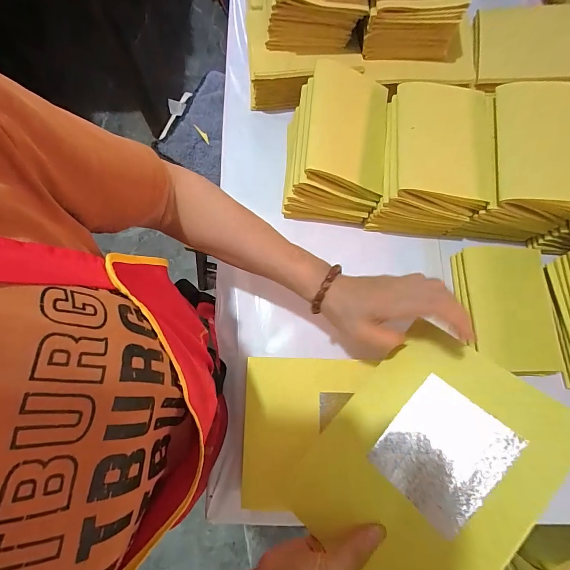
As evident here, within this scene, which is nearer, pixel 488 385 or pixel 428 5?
pixel 488 385

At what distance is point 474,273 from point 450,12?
0.340 m

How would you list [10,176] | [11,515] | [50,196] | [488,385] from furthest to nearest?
[488,385] > [50,196] > [10,176] > [11,515]

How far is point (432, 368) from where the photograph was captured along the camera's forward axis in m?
0.328

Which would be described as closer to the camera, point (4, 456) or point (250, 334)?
point (4, 456)

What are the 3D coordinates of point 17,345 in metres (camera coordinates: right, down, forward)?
(-0.115, 0.026, 0.141)

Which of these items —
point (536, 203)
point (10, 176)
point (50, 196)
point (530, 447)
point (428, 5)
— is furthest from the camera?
point (428, 5)

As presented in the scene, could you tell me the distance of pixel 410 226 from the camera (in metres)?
0.464

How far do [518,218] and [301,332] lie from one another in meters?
0.317

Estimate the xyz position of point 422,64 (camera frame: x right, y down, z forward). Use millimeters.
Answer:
(205, -327, 488)

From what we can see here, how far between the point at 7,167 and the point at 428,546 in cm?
38.1

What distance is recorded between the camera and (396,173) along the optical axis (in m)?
0.524

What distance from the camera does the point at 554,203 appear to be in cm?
38.0

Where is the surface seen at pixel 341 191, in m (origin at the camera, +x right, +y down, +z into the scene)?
(0.073, -0.120, 0.423)

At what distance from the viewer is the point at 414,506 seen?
11.02 inches

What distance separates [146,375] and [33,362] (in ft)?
0.179

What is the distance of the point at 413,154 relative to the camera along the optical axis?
492 mm

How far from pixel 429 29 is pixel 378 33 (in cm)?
6.8

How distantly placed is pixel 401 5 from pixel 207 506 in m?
0.678

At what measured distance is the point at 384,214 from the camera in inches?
17.44

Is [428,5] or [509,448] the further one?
[428,5]

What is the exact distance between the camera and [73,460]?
15.4cm

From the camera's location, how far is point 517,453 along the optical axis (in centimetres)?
26.7
